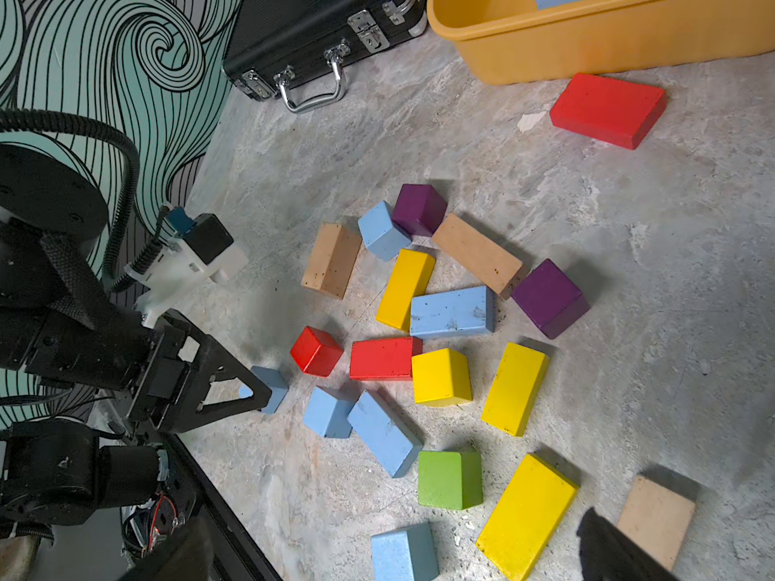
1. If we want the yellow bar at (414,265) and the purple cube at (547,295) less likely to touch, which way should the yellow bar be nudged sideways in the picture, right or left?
left
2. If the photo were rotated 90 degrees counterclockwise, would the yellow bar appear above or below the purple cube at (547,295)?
below
